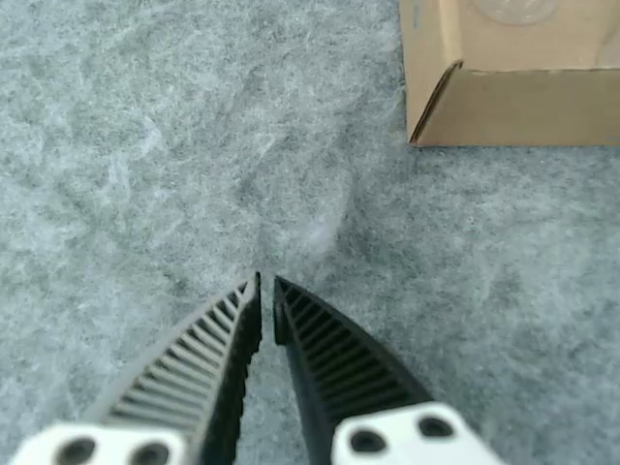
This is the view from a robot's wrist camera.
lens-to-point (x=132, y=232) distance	15.6 centimetres
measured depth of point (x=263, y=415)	13.9 centimetres
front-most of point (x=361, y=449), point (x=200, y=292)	point (x=361, y=449)
